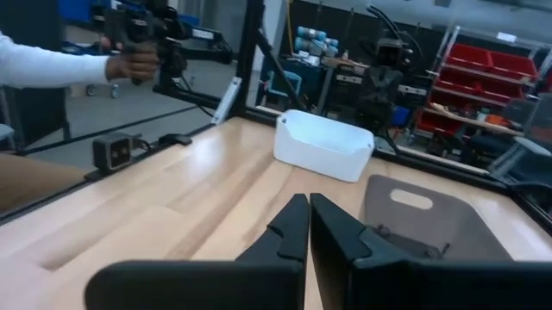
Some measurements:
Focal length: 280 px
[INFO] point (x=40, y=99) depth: 203cm
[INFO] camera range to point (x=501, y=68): 316cm
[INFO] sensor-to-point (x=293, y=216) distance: 8cm
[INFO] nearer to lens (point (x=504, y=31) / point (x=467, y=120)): point (x=467, y=120)
